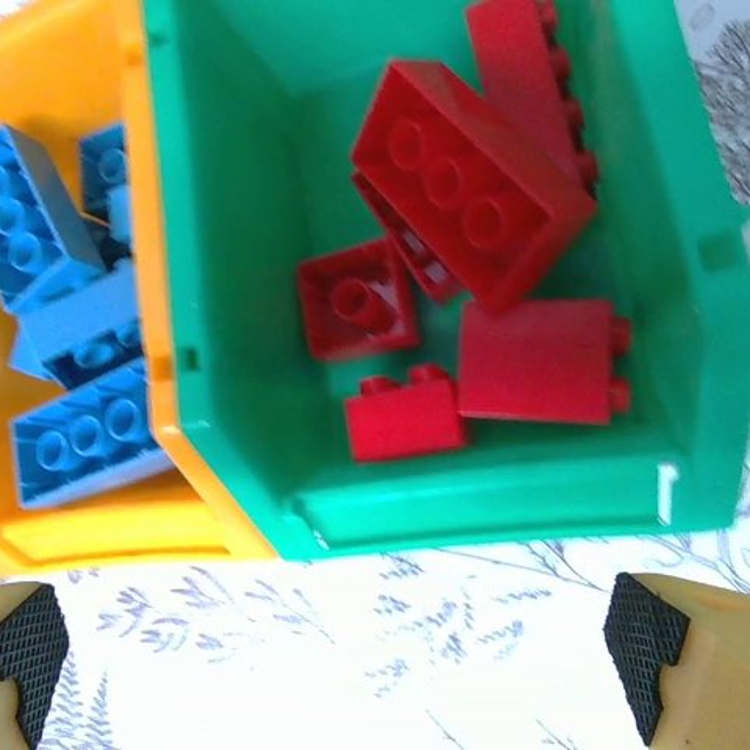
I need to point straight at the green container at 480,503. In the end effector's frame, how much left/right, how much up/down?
3.9 centimetres right; 2.5 centimetres down.
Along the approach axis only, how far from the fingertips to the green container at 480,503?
5.9 centimetres.
